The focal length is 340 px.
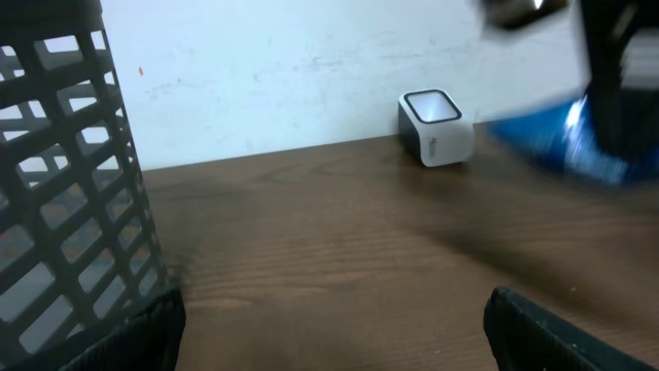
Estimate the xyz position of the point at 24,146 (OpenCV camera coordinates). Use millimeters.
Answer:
(-135, -17, 145)

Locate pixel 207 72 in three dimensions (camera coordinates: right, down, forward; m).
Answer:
(-0.201, -0.183, 0.538)

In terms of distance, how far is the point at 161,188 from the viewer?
52.8cm

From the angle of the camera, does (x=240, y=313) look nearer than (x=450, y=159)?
Yes

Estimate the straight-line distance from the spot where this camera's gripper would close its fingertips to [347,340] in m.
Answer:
0.198

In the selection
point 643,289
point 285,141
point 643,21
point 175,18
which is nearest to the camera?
point 643,21

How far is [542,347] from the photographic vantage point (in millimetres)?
69

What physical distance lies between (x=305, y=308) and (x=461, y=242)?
182 millimetres

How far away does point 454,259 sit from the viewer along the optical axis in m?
0.341

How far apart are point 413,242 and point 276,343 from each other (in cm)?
17.8

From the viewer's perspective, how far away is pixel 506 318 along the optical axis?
0.084 meters

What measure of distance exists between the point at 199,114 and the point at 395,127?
35.2 cm

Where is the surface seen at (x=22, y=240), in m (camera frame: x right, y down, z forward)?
(-0.136, 0.024, 0.146)

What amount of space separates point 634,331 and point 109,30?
2.302ft

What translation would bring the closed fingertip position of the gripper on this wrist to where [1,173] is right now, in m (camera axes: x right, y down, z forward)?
(-0.134, -0.039, 0.040)

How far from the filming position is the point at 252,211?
447mm

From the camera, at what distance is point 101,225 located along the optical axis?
19.1 cm

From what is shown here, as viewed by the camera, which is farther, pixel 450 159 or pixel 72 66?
pixel 450 159

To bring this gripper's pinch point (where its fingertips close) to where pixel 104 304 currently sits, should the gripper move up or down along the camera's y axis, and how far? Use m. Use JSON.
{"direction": "down", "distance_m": 0.037}

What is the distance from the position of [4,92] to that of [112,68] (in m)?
0.075

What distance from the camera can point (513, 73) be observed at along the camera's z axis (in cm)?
62.1

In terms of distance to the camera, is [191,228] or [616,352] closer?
[616,352]

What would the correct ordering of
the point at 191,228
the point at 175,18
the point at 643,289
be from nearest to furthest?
1. the point at 643,289
2. the point at 191,228
3. the point at 175,18

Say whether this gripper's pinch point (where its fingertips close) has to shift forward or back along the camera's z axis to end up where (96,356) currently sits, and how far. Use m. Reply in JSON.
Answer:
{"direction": "back", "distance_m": 0.032}

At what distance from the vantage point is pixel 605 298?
285mm

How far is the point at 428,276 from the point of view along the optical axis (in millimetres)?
322

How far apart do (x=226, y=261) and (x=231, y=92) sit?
0.311m
